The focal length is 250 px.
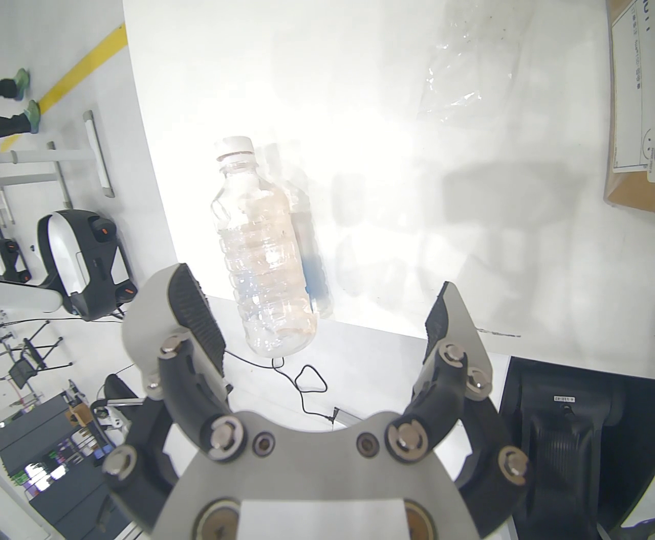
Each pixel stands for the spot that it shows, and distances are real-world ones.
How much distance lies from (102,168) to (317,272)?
181.2 centimetres

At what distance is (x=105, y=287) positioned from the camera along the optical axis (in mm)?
1501

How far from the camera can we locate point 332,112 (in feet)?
0.60

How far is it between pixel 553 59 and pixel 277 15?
189 mm

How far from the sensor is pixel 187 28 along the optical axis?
21.1 centimetres

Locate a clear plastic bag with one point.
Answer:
(465, 67)

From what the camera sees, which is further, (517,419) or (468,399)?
(517,419)

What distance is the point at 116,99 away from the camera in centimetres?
115.2

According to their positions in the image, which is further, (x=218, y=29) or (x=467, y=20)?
(x=218, y=29)

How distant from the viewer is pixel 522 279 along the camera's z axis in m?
0.16

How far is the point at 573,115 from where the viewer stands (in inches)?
4.84

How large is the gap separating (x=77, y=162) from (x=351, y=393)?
2215 millimetres

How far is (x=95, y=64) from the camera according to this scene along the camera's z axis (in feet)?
3.75

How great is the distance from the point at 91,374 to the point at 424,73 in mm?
4063

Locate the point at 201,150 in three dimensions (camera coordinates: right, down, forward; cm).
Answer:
(-12.3, -12.9, 25.0)

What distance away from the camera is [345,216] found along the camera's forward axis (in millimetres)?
205

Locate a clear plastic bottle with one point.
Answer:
(263, 266)

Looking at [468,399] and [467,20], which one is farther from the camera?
[467,20]

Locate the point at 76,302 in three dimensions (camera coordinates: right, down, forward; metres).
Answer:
(-1.503, 0.181, 1.429)
